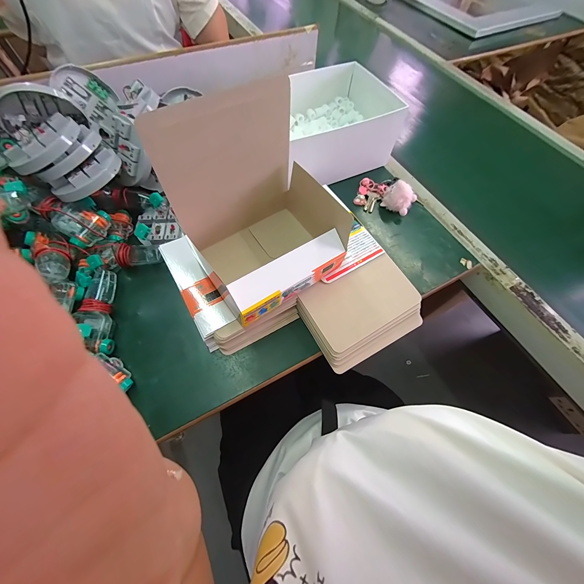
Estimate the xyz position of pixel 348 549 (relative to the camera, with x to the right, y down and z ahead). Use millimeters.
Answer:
(32, 145, 149)

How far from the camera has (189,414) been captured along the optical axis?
347 millimetres

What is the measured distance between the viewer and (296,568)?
15.5 cm

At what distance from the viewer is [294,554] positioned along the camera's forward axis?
0.16 metres

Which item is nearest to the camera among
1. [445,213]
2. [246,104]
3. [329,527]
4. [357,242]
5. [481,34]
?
[329,527]

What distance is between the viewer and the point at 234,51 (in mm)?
529

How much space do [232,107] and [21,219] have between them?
1.175ft

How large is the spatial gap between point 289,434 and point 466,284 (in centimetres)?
42.4

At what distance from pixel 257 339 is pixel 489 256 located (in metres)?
0.43

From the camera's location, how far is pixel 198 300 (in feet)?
1.22

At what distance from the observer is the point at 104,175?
388mm

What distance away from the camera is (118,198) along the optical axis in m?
0.44

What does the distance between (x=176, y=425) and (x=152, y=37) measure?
909 mm

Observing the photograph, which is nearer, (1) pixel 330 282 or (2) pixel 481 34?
(1) pixel 330 282

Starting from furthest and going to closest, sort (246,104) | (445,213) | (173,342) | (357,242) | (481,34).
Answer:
(481,34) > (445,213) > (357,242) > (173,342) > (246,104)

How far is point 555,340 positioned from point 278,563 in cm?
49.7

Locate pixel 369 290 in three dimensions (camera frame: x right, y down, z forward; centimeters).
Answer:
(11.9, -0.2, 40.6)

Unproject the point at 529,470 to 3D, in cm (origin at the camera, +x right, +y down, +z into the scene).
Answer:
(13.9, 10.4, 15.5)

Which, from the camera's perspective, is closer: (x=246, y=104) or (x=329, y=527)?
(x=329, y=527)

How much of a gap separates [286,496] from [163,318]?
0.985 feet

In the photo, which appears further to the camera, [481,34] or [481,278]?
[481,34]

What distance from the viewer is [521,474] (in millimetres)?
155

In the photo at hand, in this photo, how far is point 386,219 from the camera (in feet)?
1.66
